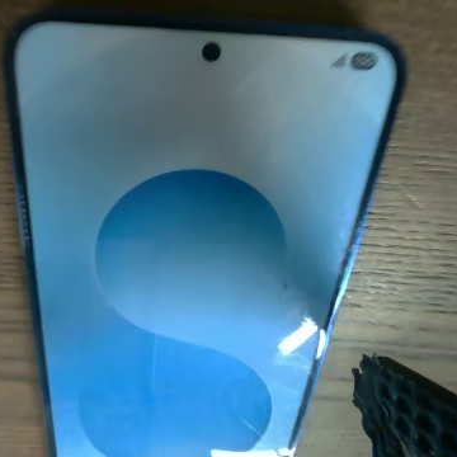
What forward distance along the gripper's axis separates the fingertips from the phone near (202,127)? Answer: 1.3 centimetres
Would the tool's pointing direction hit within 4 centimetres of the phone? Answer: no
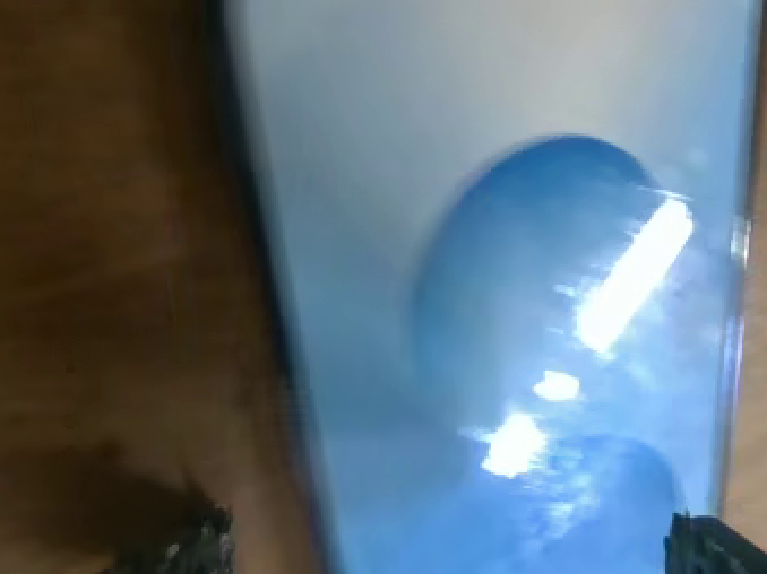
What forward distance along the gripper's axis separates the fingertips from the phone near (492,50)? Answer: 2.5 centimetres
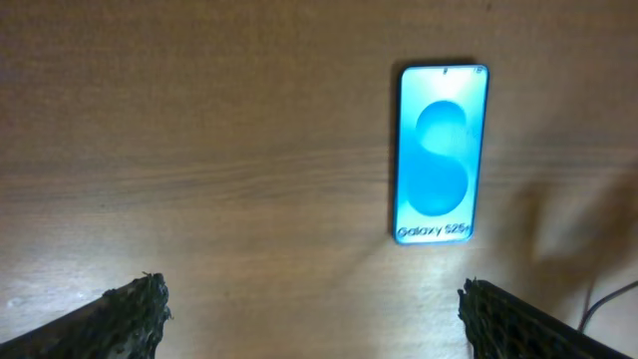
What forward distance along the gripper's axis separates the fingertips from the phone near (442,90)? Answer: 20.0 centimetres
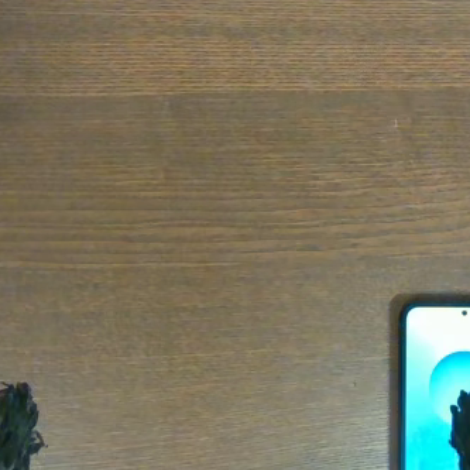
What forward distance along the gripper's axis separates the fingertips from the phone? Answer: 15.5 centimetres
